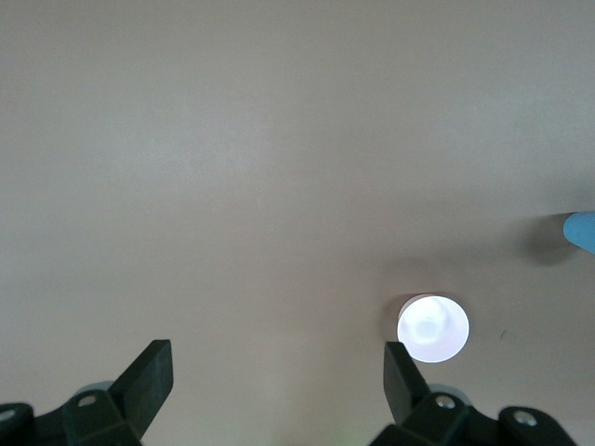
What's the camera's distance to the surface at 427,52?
570 mm
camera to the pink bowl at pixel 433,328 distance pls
636 mm
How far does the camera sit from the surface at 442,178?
599 mm
